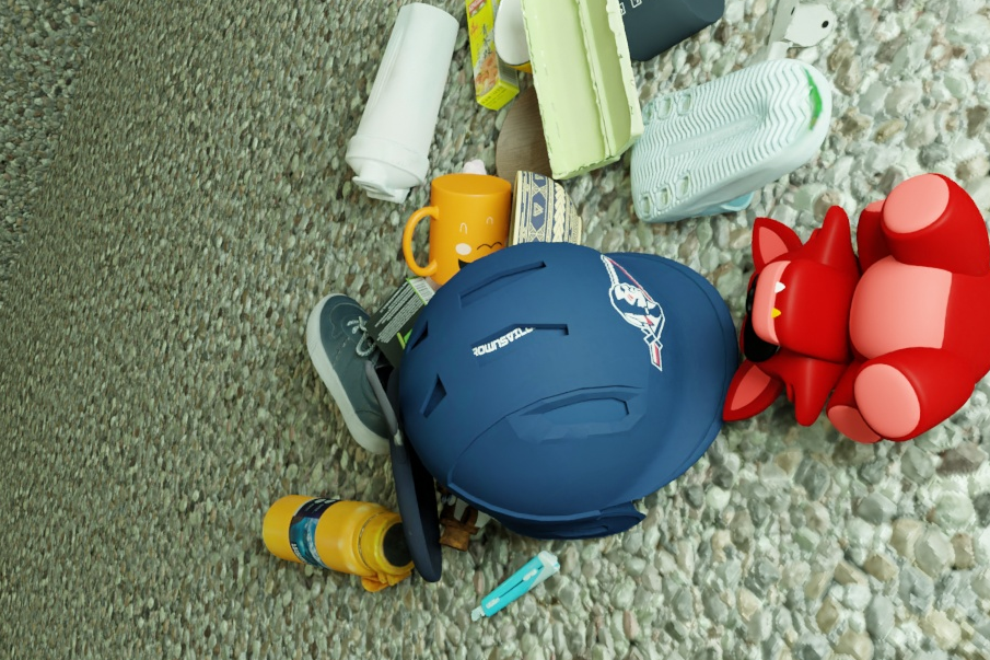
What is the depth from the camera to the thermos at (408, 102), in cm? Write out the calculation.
Edges: (421, 3), (378, 199)
Real span parallel to the image plane ~ 23.2 cm
Span in the image = sqrt((421 - 378)**2 + (199 - 3)**2) = 201 px
Focal length ~ 1000 px
Depth = focal length * real span / span in the image = 1000 * 23.2 / 201 = 115.4 cm
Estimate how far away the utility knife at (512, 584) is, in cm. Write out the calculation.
Edges: (470, 615), (557, 557)
Real span parallel to the image plane ~ 9.4 cm
Span in the image = sqrt((557 - 470)**2 + (615 - 557)**2) = 105 px
Depth = focal length * real span / span in the image = 1000 * 9.4 / 105 = 89.5 cm
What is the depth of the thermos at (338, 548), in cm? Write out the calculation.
Edges: (268, 510), (414, 564)
Real span parallel to the image plane ~ 16.9 cm
Span in the image = sqrt((414 - 268)**2 + (564 - 510)**2) = 156 px
Depth = focal length * real span / span in the image = 1000 * 16.9 / 156 = 108.3 cm
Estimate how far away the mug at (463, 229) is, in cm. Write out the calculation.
Edges: (444, 174), (444, 284)
Real span parallel to the image plane ~ 10.7 cm
Span in the image = 284 - 174 = 110 px
Depth = focal length * real span / span in the image = 1000 * 10.7 / 110 = 97.3 cm
